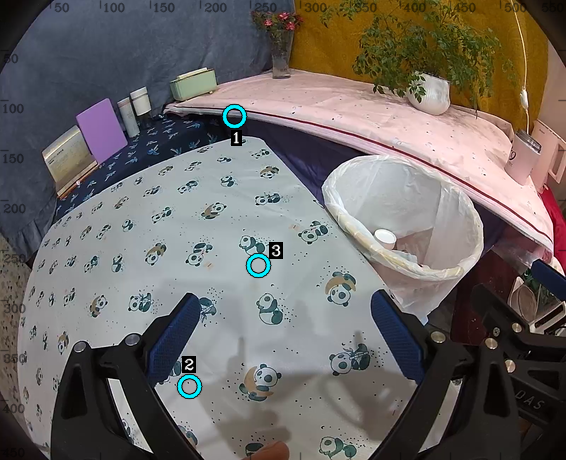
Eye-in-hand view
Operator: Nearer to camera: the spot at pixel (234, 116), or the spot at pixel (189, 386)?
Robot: From the camera's viewpoint, the closer of the spot at pixel (234, 116) and the spot at pixel (189, 386) is the spot at pixel (189, 386).
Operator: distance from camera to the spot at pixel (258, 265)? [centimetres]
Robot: The photo places the spot at pixel (258, 265) at a depth of 22.9 cm.
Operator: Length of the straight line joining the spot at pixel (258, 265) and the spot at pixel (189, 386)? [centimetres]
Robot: Taking depth into account, the spot at pixel (258, 265) and the spot at pixel (189, 386) are 14.5 cm apart.
